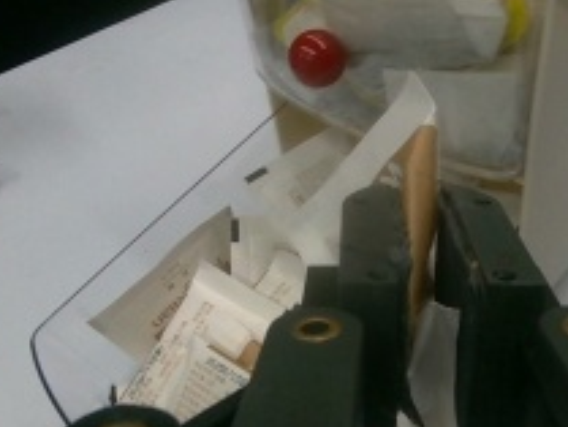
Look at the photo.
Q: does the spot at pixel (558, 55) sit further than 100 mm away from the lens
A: yes
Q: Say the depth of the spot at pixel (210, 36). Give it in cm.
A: ~50.8 cm
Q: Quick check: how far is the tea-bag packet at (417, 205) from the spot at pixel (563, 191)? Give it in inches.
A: ~4.3 in
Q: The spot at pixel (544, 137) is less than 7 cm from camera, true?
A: no
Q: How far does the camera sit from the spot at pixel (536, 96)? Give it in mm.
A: ~148 mm
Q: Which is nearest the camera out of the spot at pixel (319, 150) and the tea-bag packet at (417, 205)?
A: the tea-bag packet at (417, 205)
